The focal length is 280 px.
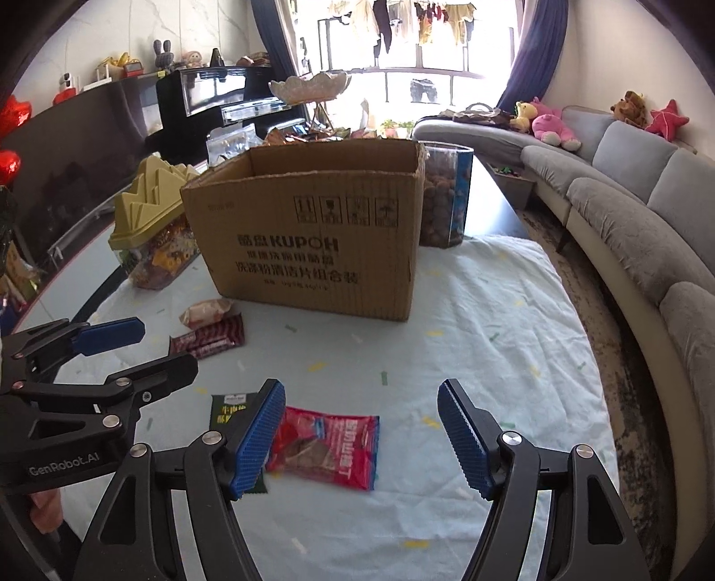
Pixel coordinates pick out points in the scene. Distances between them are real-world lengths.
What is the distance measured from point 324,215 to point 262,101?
2.093 meters

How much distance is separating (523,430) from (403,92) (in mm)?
4380

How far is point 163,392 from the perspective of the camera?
10.3cm

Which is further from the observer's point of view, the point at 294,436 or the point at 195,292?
the point at 195,292

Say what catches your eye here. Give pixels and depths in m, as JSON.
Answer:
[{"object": "red packet", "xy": [330, 444], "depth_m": 0.174}, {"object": "tabletop", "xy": [491, 322], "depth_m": 0.268}]

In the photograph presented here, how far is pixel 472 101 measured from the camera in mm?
2848

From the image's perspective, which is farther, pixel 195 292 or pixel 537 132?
pixel 537 132

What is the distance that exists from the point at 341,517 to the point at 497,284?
0.301 m

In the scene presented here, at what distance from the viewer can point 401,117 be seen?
329.4 centimetres

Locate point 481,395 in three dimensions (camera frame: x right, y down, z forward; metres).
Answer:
(0.100, 0.074, 0.208)

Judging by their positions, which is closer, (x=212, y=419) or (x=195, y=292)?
(x=212, y=419)

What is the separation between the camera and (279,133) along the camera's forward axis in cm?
52.4

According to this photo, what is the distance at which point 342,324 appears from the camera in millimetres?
277

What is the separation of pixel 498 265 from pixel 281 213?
281 mm

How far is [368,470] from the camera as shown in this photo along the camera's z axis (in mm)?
165

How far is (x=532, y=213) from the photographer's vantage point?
1.377 metres

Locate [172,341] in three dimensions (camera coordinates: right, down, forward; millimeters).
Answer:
(-215, 38, 258)

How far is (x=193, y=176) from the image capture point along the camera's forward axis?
36.5cm
